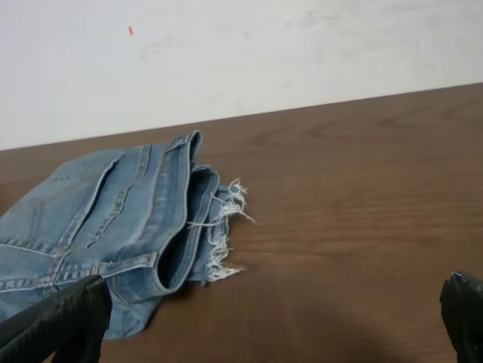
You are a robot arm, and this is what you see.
Depth-wise, along the approach, the jeans seen at <101, 233> lies in front of the fingers by 18 centimetres.
The sideways correction needed to align the end effector with the jeans seen at <101, 233> is 16 centimetres left.
